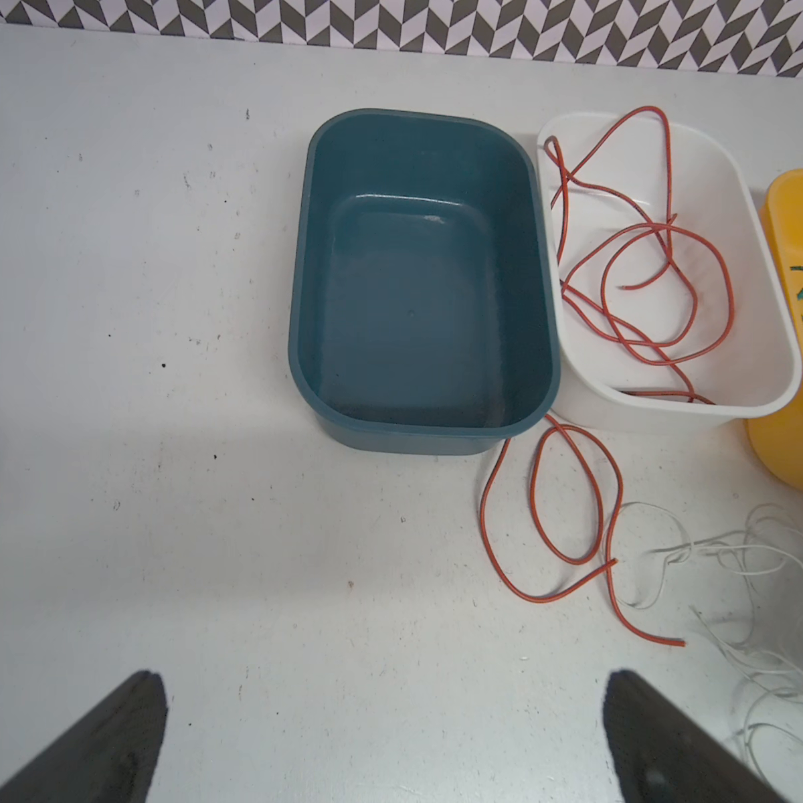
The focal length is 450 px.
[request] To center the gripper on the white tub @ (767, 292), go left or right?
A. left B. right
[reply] B
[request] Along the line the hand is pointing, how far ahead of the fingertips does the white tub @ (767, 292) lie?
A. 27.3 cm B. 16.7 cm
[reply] A
